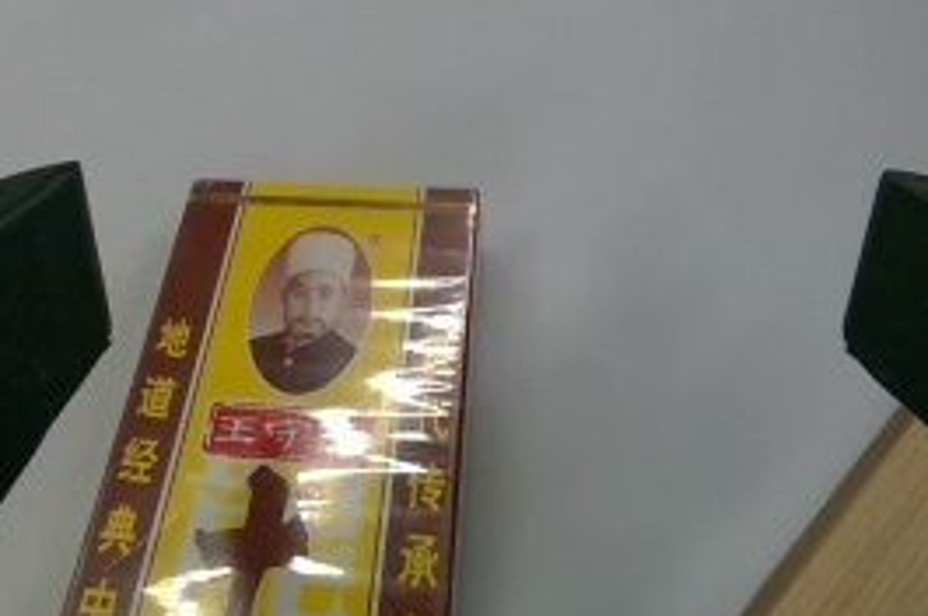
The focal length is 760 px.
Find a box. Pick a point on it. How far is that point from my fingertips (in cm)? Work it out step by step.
Where the fingertips would meet: at (491, 223), depth ~ 11.2 cm
Box: at (278, 509), depth ~ 11.8 cm
Ahead = object depth - fingertip depth = 11.8 - 11.2 = 0.6 cm
Right of the fingertips ~ -3.2 cm
Down from the fingertips ~ 4.5 cm
Total distance = sqrt(ahead**2 + right**2 + down**2) = sqrt(0.6**2 + (-3.2)**2 + 4.5**2) = 5.6 cm
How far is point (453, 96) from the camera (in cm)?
19.4
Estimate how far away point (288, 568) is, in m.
0.11
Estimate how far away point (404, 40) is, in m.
0.21
